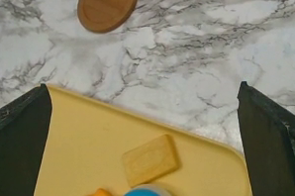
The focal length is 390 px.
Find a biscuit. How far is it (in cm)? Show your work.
Pixel: (151, 159)
Edge pixels: (142, 143), (157, 177)
Apparent span = sqrt((157 - 142)^2 + (177 - 143)^2) = 37 px
True span ≈ 3.6 cm
Distance = focal length * true span / apparent span = 390 * 3.6 / 37 = 37.9 cm
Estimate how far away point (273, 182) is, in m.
0.105
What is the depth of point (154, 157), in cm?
38.0
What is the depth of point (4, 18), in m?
0.596
